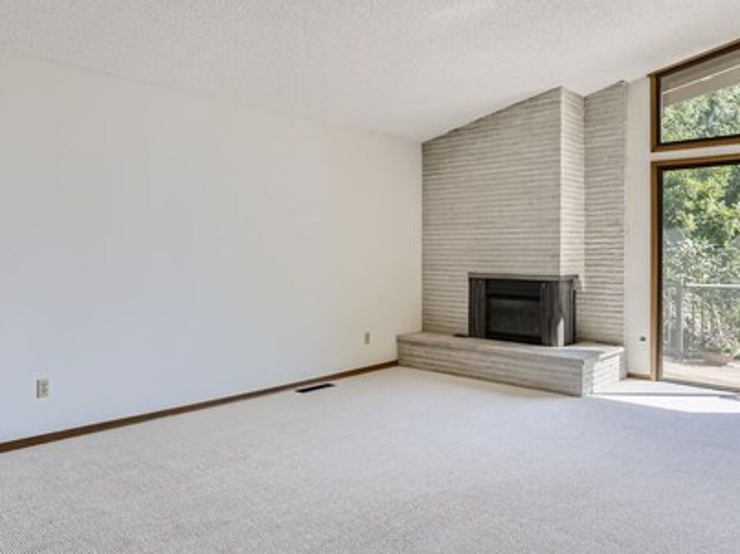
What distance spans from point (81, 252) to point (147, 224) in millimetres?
503

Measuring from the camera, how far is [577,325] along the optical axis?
5.83 metres

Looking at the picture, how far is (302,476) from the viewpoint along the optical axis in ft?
10.6

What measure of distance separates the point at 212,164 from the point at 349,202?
1531 millimetres

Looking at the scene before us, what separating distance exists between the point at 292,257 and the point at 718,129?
12.9ft

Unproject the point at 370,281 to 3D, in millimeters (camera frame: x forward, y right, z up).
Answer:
(6074, 8, -43)

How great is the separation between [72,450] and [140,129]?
87.8 inches

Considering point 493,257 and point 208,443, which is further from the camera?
point 493,257

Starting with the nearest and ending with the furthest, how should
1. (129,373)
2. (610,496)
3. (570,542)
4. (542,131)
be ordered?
(570,542) < (610,496) < (129,373) < (542,131)

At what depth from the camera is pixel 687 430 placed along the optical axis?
3996 mm

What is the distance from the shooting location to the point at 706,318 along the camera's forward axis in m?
5.19

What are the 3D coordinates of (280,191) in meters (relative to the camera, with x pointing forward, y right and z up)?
(5.22, -0.79, 0.76)

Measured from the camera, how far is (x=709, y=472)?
322cm

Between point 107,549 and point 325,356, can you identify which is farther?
point 325,356

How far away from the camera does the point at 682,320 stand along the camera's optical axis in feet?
17.5

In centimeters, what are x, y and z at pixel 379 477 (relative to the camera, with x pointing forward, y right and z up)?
(320, 5, -108)

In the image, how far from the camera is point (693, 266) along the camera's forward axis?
5241mm

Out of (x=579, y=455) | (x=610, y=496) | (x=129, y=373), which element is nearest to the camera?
(x=610, y=496)

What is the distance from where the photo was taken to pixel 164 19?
3.52m

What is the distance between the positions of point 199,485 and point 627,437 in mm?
2676

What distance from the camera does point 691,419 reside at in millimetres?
4251

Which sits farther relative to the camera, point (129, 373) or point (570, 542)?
point (129, 373)

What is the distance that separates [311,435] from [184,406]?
1.24 metres
